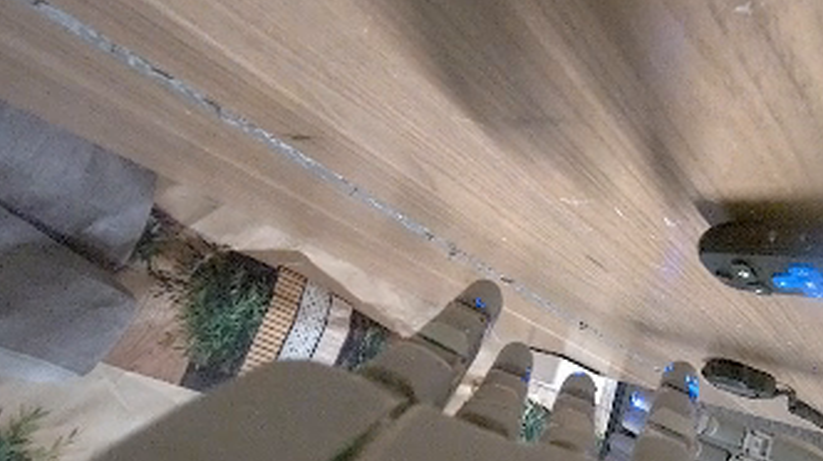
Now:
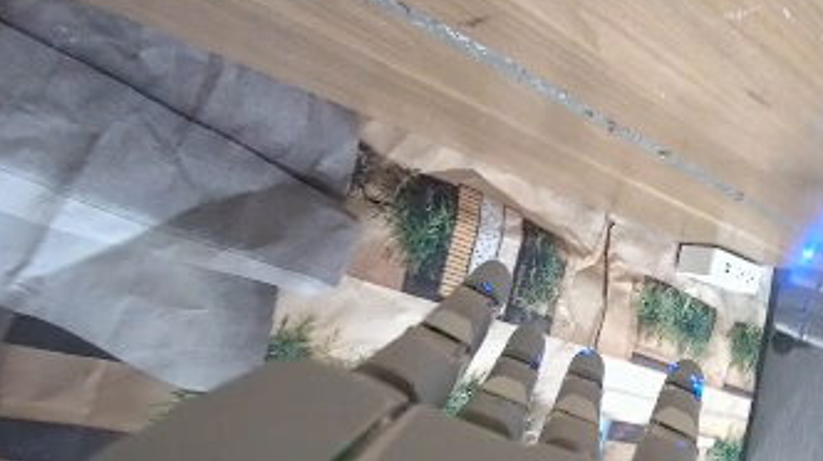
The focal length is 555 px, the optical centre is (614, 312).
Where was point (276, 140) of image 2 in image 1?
[33, 190]
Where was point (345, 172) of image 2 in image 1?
[127, 239]
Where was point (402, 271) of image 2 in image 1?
[185, 361]
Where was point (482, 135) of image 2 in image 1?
[311, 224]
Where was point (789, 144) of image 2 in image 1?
[626, 300]
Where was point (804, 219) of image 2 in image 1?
[644, 354]
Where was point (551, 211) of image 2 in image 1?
[388, 304]
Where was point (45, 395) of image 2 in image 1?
out of view
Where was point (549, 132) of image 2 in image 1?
[387, 239]
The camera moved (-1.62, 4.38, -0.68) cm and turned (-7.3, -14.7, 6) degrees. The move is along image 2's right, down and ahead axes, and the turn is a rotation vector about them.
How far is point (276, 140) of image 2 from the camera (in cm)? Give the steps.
In image 1: (33, 190)
Lens distortion: small, but non-square pixels can throw off triangulation
Estimated depth: about 50.9 cm
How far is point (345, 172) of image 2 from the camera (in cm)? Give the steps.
In image 1: (127, 239)
Lens distortion: small, but non-square pixels can throw off triangulation
Estimated depth: about 54.1 cm
